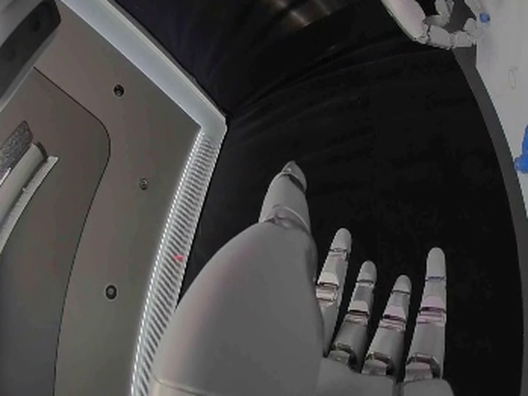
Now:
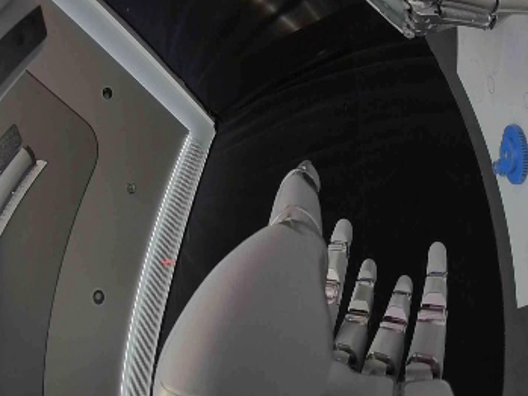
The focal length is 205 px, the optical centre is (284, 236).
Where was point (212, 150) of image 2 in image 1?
[224, 146]
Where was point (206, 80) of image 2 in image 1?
[217, 77]
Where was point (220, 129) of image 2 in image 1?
[231, 125]
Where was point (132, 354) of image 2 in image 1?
[143, 349]
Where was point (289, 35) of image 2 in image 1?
[300, 30]
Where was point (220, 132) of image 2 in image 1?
[231, 128]
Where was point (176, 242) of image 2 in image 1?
[188, 238]
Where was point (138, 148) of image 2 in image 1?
[150, 145]
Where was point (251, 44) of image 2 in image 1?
[263, 39]
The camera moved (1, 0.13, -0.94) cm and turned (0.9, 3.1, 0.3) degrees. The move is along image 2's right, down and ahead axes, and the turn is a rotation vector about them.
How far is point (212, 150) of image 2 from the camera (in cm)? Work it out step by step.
In image 1: (224, 146)
Lens distortion: too large to triangulate
Estimated depth ≈ 166.6 cm
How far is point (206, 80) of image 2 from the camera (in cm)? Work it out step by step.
In image 1: (217, 77)
Lens distortion: too large to triangulate
Estimated depth ≈ 144.4 cm
